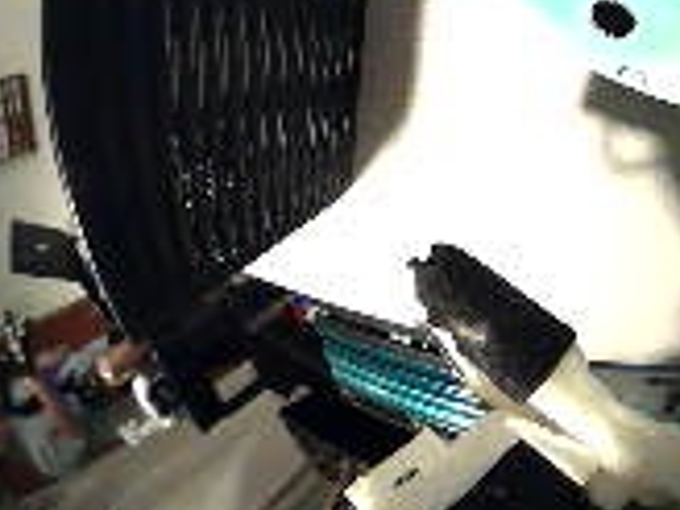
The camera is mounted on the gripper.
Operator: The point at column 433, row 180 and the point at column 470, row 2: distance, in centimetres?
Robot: About 8.9 centimetres.
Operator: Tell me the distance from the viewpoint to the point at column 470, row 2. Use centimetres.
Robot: About 9.5 centimetres.
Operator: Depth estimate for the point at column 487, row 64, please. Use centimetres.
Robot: Approximately 10.6 centimetres.
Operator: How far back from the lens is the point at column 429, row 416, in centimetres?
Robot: Somewhere near 33.5 centimetres.
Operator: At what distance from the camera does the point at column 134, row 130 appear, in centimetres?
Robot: Approximately 7.5 centimetres.
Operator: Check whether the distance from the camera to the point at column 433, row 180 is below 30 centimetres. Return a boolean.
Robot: true
